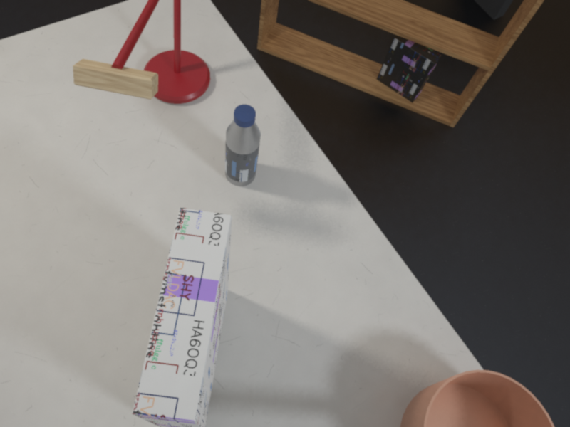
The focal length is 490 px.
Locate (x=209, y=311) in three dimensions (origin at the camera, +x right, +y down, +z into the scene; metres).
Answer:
(-0.069, 0.090, 0.450)

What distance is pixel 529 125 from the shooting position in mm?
1970

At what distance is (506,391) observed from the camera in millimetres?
646

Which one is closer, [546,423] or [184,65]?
[546,423]

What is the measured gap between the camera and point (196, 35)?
3.059 feet

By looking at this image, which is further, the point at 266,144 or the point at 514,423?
the point at 266,144

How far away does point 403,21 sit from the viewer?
167.8 centimetres

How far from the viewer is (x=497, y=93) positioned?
2.026m

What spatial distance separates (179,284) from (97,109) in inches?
19.64

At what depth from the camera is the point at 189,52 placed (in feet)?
2.919

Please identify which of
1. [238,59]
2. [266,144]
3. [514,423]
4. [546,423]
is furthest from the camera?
[238,59]

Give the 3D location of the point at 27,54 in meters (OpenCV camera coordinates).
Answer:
(-0.454, -0.281, 0.867)

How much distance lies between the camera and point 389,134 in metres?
1.866

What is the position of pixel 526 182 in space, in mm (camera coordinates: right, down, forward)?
(907, -116, 1844)

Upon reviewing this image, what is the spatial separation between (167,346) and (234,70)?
0.610 meters

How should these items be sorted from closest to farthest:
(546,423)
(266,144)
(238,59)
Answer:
(546,423) → (266,144) → (238,59)

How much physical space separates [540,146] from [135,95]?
1.803m

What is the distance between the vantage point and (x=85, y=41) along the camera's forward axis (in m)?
0.895

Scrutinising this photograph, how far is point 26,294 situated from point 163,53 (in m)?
0.468

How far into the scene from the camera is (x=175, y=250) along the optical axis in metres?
0.472

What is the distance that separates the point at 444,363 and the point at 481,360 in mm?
924

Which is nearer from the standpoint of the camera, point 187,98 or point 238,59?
point 187,98

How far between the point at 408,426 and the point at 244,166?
42.6 centimetres
